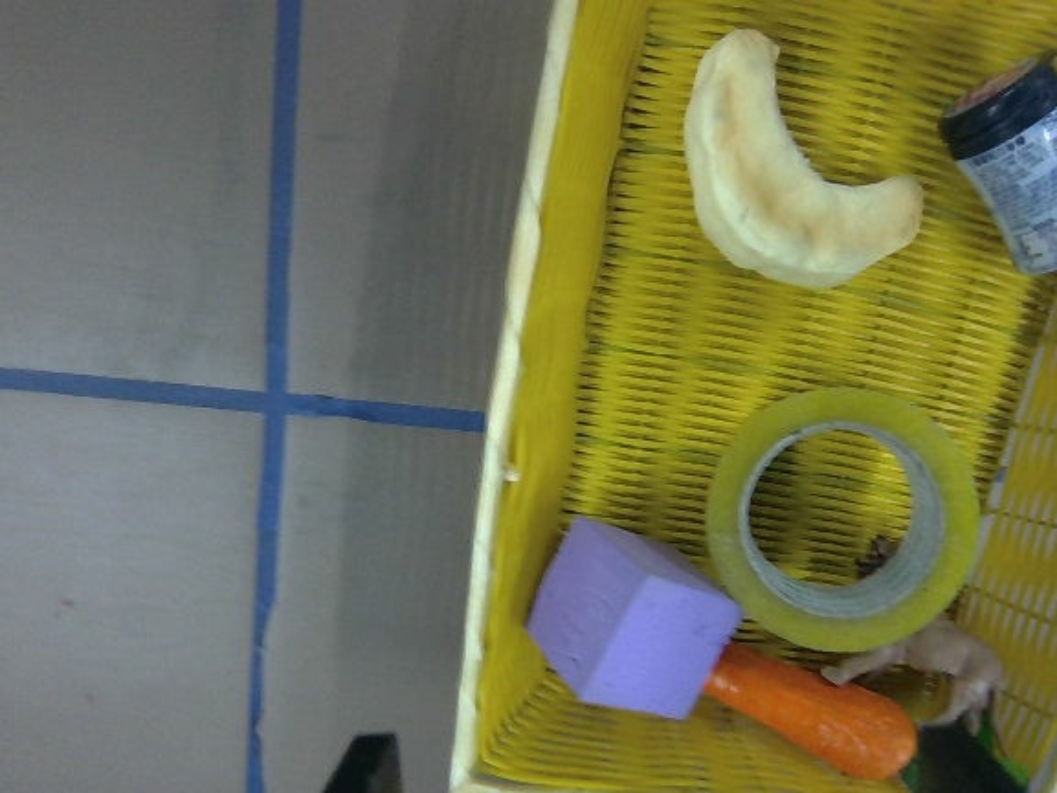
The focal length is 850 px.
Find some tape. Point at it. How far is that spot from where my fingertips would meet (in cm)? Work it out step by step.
Where the fingertips would meet: at (654, 750), depth ≈ 16.0 cm
Tape: at (870, 614), depth ≈ 35.8 cm
Forward = object depth − fingertip depth = 35.8 − 16.0 = 19.8 cm
Right of the fingertips ≈ 10.6 cm
Down from the fingertips ≈ 1.4 cm
Distance = √(forward² + right² + down²) = √(19.8² + 10.6² + 1.4²) = 22.5 cm
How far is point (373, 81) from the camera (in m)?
0.363
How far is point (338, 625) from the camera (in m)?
0.425
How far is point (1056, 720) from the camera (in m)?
0.391
